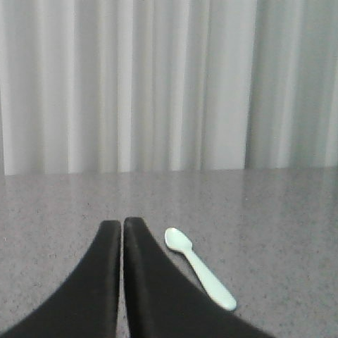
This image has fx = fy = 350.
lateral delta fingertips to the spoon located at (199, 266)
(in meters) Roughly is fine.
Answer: Right 0.09 m.
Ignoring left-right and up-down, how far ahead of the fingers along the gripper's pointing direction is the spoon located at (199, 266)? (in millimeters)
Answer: 220 mm.
